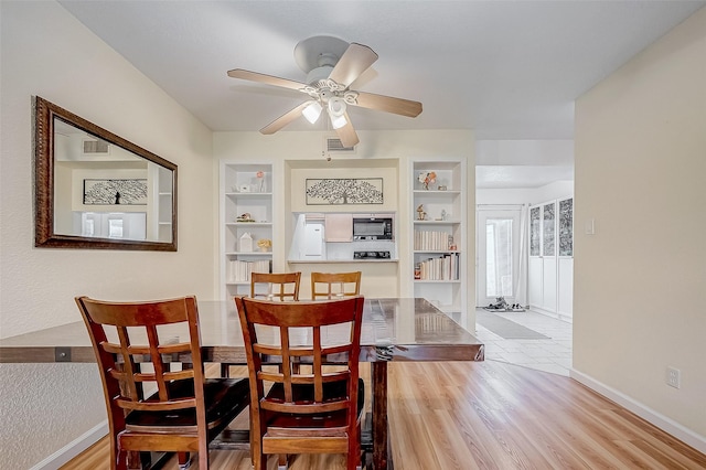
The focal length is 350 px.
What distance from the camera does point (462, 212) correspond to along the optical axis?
3846 mm

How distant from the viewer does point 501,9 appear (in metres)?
1.88

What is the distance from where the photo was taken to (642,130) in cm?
237

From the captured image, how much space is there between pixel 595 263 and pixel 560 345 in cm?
194

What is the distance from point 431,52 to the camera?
2293mm

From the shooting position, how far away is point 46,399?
5.82 ft

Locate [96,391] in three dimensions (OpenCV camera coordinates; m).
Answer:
(-1.56, 0.95, 2.12)

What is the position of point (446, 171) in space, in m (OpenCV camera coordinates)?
(1.11, -0.75, 4.15)

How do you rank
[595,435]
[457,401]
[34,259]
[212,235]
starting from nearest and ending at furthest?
[34,259] → [595,435] → [457,401] → [212,235]

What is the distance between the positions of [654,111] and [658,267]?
1.01 m

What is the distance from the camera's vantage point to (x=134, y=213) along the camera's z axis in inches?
94.0

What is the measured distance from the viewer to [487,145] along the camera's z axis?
4.46 m

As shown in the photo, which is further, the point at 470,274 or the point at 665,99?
the point at 470,274

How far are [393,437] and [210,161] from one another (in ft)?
10.5

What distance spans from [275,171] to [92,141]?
76.6 inches

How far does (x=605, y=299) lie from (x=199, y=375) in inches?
114

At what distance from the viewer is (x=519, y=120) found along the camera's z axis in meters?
3.61

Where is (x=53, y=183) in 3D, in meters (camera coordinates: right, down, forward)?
(-1.50, -0.26, 1.75)

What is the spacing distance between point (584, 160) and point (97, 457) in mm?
4018

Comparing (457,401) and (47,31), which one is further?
(457,401)

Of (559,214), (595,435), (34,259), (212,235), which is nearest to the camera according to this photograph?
(34,259)

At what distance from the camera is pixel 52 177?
1739mm

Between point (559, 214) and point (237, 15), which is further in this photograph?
point (559, 214)
